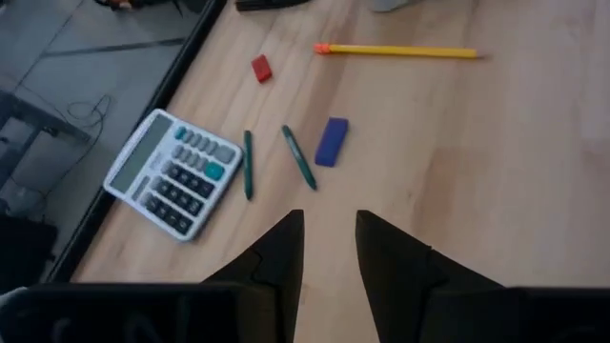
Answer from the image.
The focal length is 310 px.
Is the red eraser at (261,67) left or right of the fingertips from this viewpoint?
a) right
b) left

b

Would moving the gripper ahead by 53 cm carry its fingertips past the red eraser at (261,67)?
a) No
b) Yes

b

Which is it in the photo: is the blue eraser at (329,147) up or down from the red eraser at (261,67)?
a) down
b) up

a

